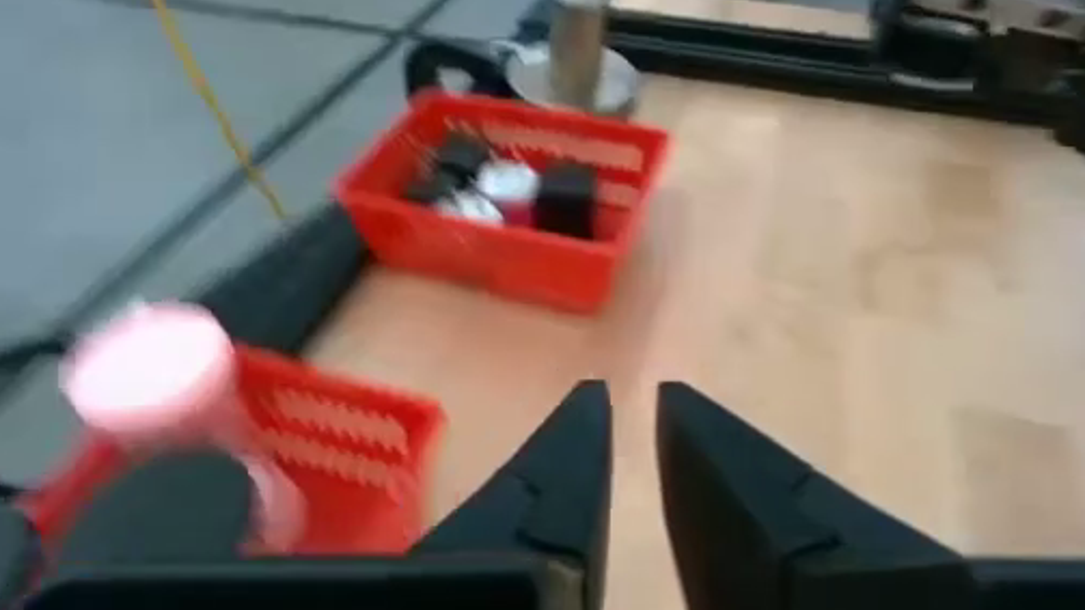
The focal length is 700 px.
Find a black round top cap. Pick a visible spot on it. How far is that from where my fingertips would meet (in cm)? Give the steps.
Where the fingertips would meet: at (629, 405), depth ≈ 11.0 cm
Black round top cap: at (167, 516), depth ≈ 16.9 cm
Forward = object depth − fingertip depth = 16.9 − 11.0 = 5.9 cm
Right of the fingertips ≈ -10.7 cm
Down from the fingertips ≈ 3.8 cm
Straight-line distance = √(forward² + right² + down²) = √(5.9² + (-10.7)² + 3.8²) = 12.8 cm
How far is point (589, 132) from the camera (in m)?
0.394
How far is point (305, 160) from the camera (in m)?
2.020
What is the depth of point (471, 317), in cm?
35.9
